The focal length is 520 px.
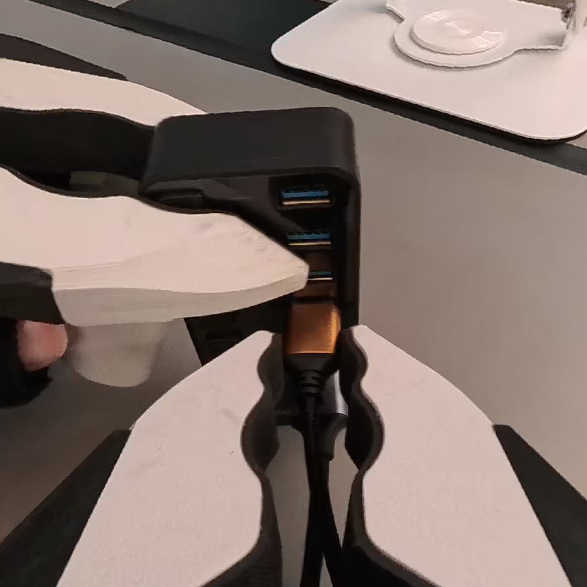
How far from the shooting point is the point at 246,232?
12.2 centimetres

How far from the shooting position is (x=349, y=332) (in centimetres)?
12.3

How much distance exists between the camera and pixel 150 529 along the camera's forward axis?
72 millimetres

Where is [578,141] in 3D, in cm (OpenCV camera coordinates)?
(16.2, -8.1, 30.3)

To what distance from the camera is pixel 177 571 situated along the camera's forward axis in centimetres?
6.5

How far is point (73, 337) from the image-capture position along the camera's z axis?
13.6cm

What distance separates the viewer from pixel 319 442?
0.415ft

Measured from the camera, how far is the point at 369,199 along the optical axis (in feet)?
0.928

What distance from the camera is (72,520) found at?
0.245ft

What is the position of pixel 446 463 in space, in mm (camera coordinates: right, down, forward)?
(26, 29, 82)

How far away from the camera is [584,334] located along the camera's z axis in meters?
0.208
